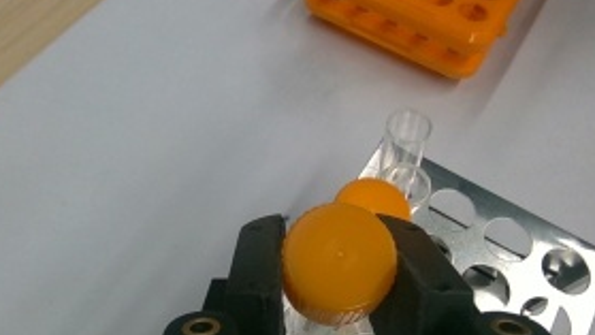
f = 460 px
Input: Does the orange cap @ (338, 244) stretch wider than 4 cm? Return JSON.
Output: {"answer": false}
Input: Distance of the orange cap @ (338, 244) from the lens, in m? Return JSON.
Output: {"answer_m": 0.09}
